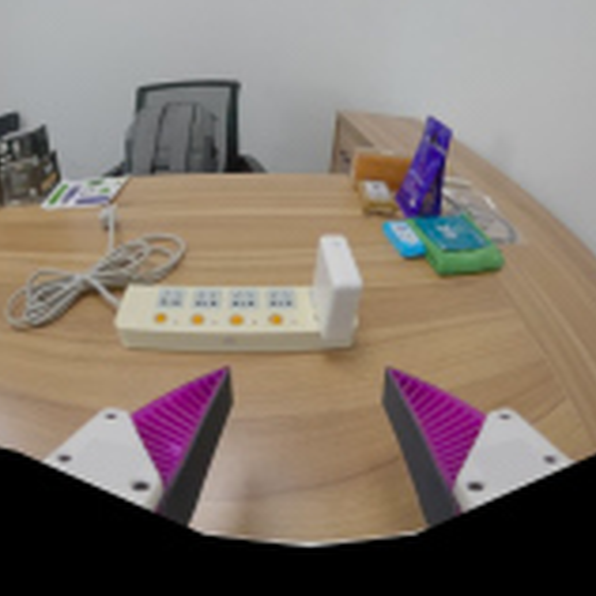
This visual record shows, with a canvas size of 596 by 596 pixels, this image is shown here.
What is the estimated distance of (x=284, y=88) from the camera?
1432 millimetres

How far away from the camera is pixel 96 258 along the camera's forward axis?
438 mm

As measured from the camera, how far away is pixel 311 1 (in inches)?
43.82

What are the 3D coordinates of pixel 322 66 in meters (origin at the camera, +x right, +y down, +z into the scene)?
(0.118, -1.164, 1.371)

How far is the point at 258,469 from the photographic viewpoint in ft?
0.848

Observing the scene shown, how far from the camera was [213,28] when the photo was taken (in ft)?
3.761

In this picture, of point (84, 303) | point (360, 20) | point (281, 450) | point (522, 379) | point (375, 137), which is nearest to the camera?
point (281, 450)

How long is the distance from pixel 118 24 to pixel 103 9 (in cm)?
15.1

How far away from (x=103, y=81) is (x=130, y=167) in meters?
0.821

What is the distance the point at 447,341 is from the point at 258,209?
39.0 cm

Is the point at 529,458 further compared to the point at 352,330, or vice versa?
the point at 352,330

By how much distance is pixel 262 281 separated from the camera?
0.441 meters

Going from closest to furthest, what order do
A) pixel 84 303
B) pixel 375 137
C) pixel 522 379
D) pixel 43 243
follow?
pixel 522 379 → pixel 84 303 → pixel 43 243 → pixel 375 137

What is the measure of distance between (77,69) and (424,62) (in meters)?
1.813

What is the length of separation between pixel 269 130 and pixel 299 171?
0.304 m

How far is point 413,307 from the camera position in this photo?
42.3cm

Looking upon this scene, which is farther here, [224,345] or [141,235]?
[141,235]

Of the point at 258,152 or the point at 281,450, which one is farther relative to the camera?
the point at 258,152

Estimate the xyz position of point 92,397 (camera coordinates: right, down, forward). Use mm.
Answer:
(-210, 112, 280)

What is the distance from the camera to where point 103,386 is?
293mm

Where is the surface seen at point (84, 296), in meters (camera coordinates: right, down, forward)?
(-0.288, 0.009, 0.380)

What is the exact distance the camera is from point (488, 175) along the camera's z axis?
0.877 meters

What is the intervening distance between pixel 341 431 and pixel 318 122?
5.497ft
